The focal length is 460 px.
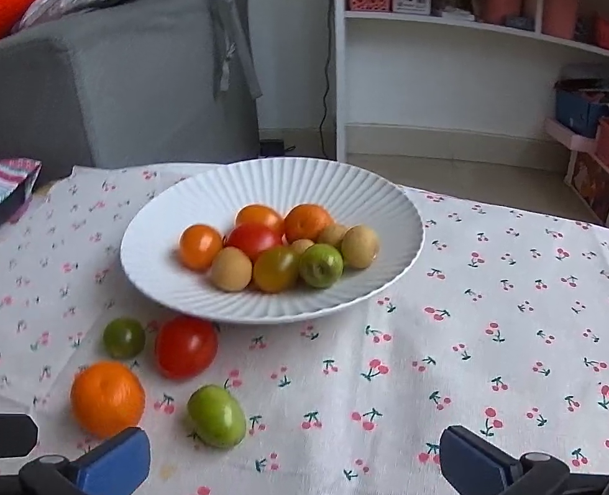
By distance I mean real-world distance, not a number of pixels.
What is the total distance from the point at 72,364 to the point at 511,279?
1.049 ft

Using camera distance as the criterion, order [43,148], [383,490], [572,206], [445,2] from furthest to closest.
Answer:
1. [572,206]
2. [445,2]
3. [43,148]
4. [383,490]

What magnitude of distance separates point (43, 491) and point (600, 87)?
1.372 metres

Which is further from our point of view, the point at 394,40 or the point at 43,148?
the point at 394,40

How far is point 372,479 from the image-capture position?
0.664ft

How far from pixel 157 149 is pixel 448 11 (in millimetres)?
774

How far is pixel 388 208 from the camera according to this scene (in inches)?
13.49

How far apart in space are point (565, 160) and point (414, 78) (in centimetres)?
53.8

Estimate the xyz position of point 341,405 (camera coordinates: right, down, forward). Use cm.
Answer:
(2.0, 8.5, 24.1)

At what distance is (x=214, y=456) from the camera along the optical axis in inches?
8.40

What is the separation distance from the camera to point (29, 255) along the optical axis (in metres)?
0.382

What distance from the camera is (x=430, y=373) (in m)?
0.255

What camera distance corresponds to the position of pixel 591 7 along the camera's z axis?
3.234 ft

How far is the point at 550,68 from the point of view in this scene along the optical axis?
1153mm

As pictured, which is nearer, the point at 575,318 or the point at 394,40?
the point at 575,318

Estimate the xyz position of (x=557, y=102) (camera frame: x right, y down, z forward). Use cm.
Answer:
(73.8, -45.6, 118.1)

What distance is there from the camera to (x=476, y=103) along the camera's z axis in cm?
126.3

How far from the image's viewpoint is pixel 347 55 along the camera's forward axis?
123.8 centimetres

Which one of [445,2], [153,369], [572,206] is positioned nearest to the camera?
[153,369]

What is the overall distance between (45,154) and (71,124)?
58 mm

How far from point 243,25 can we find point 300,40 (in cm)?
18.2

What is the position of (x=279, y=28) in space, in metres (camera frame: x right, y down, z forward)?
(-0.063, -0.605, 1.169)
